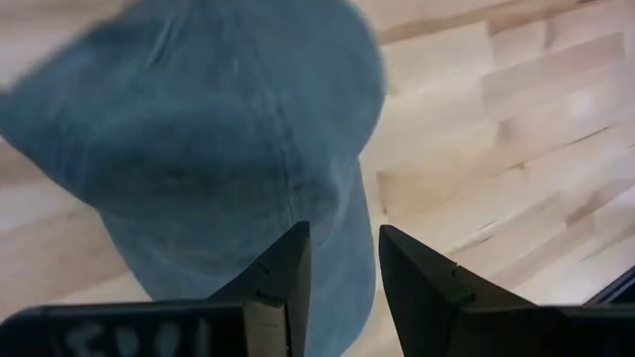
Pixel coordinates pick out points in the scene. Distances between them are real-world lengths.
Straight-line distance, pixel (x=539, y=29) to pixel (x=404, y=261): 344 millimetres.
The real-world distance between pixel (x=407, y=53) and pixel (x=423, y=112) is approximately 49 millimetres.
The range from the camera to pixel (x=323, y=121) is 211 millimetres.
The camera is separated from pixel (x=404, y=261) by 82 millimetres.
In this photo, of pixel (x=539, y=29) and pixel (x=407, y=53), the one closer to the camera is pixel (x=407, y=53).
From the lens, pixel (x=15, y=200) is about 167 millimetres away.
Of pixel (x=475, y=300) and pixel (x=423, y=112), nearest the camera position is pixel (x=475, y=300).
